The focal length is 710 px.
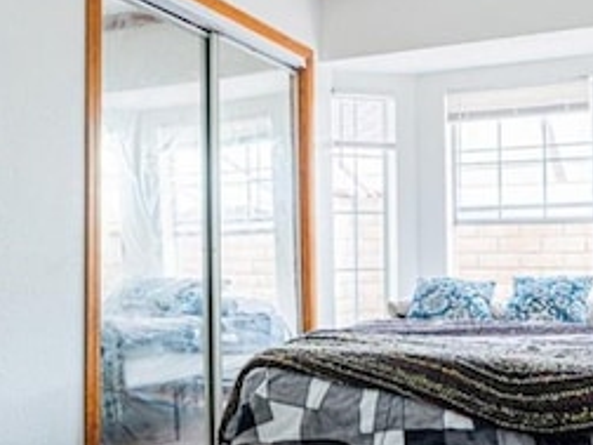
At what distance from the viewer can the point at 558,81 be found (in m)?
4.58

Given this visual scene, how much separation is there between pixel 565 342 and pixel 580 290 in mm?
988

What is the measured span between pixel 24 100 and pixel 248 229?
1646 millimetres

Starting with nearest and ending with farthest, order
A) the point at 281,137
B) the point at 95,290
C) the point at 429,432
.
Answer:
the point at 429,432 → the point at 95,290 → the point at 281,137

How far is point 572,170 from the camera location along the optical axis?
15.0ft

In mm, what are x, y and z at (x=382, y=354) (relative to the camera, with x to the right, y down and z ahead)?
(318, 476, 2546)

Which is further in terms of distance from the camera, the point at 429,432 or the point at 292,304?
the point at 292,304

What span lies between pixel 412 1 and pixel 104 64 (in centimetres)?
215

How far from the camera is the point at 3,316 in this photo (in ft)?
8.19

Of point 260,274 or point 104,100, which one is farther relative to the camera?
point 260,274

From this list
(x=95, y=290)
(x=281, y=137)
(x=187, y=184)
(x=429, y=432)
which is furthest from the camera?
(x=281, y=137)

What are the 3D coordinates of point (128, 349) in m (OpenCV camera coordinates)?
(-0.71, 0.55, 3.15)

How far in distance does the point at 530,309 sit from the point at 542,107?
1505mm

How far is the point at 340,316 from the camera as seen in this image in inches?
191

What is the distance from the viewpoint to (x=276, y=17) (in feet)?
13.7

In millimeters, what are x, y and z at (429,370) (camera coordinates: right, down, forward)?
(457, 503, 2374)

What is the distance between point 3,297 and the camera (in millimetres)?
2502

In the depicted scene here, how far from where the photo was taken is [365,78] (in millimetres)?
4994

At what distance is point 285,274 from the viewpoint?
4.38m

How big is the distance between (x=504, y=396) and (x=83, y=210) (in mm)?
1705

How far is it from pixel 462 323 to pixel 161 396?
5.15 ft

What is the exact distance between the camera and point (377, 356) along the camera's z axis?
253 cm

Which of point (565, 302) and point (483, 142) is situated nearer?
point (565, 302)
